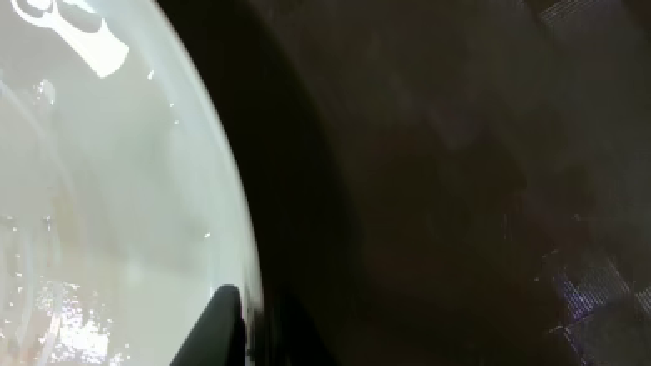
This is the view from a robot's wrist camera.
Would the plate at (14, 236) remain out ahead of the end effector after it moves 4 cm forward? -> nope
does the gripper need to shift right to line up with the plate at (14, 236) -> nope
